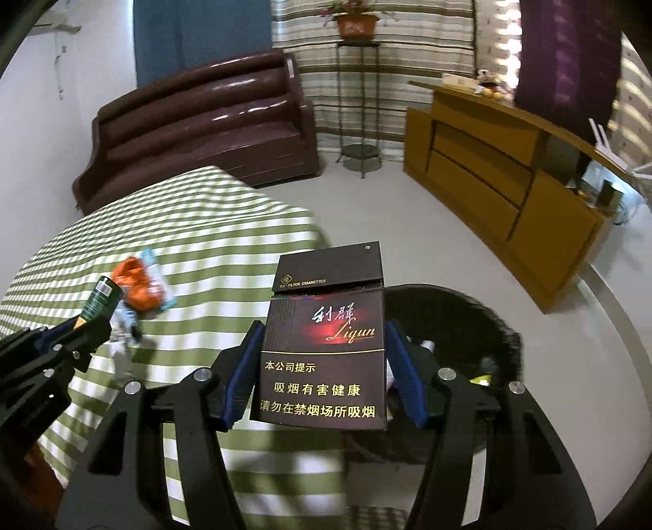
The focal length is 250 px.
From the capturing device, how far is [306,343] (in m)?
0.100

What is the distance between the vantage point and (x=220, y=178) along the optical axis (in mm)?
440

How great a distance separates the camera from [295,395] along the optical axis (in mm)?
86

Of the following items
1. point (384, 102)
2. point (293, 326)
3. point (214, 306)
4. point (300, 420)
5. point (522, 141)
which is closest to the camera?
point (300, 420)

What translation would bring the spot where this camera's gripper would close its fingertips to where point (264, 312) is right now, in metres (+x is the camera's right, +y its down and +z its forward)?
(-0.049, 0.001, 0.060)

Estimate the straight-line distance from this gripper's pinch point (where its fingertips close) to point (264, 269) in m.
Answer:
0.112

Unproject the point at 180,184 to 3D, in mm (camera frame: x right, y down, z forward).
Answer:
(-300, -162, 437)

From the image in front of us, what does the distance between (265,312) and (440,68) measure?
198.0cm

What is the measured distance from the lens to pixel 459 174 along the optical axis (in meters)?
1.113

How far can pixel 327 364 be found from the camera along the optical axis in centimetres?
9.2

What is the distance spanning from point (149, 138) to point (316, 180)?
1.438 m

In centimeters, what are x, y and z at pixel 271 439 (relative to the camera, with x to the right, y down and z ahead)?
(-3.2, 10.4, 12.0)

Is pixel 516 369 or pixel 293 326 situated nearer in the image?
pixel 293 326

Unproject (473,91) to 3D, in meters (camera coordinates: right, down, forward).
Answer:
(0.833, -0.972, 0.986)

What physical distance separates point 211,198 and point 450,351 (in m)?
0.449

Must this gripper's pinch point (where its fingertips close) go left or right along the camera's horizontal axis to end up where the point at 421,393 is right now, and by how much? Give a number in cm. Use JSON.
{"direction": "right", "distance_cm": 2.9}

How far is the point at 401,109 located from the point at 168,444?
2001mm

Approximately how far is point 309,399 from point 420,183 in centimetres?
168.5

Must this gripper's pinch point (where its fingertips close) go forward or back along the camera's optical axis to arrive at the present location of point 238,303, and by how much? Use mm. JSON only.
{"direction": "forward", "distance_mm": 64}

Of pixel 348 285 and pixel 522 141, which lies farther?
pixel 522 141

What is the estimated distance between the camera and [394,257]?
3.542 feet

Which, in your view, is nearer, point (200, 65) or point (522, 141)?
point (522, 141)

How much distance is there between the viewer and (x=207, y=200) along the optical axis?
37.6 centimetres

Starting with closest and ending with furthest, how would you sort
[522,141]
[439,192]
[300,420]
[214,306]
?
[300,420] < [214,306] < [522,141] < [439,192]

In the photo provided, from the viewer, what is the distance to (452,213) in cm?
130.2

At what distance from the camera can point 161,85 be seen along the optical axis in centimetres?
130.5

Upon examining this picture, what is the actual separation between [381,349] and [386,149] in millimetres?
1986
